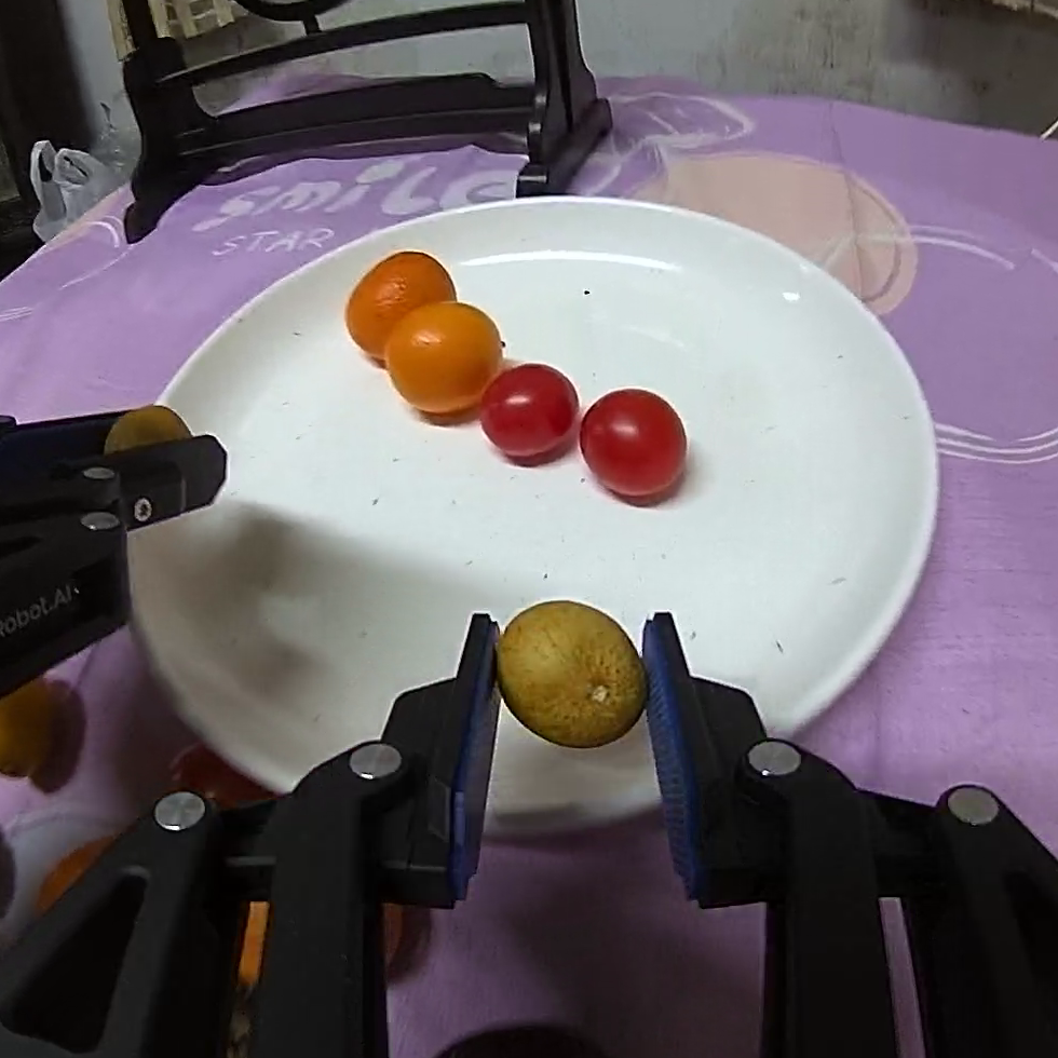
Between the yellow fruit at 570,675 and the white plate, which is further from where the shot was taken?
the white plate

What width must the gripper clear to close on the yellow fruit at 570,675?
2.3 centimeters

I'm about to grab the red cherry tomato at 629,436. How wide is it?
2.9 centimeters

